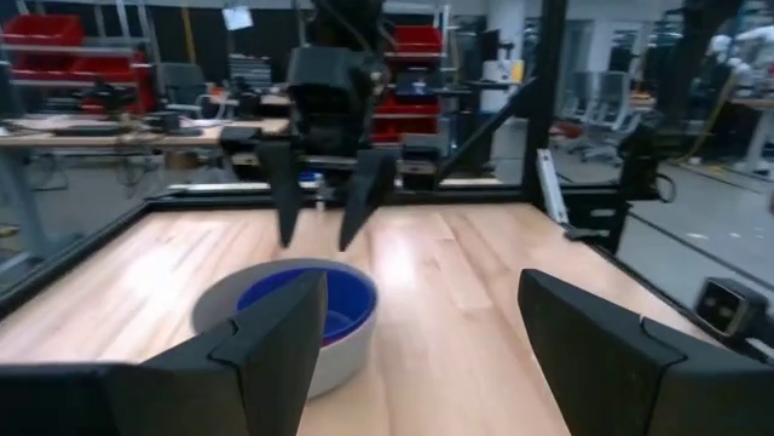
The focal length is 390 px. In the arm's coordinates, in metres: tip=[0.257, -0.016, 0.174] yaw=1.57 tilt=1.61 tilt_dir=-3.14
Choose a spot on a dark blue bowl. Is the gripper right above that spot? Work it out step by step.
Dark blue bowl: at (346, 302)
Where the gripper would land: below the picture
Error right in the picture ≈ -0.051 m
Error up in the picture ≈ 0.238 m
Picture right, in the arm's axes = (cos(yaw), sin(yaw)) = (cos(1.57), sin(1.57)) = (0.001, 1.000)
Picture up, in the arm's axes = (-sin(yaw), cos(yaw)) = (-1.000, 0.001)
Move = error right · picture right + error up · picture up = -0.051 · (0.001, 1.000) + 0.238 · (-1.000, 0.001) = (-0.238, -0.051) m
Target = tip + move = (0.257, -0.016) + (-0.238, -0.051) = (0.019, -0.067) m
Length of the move = √((-0.238)² + (-0.051)²) = 0.243 m
Lined up (within 0.02 m)? 0.243 ≥ 0.02, so no
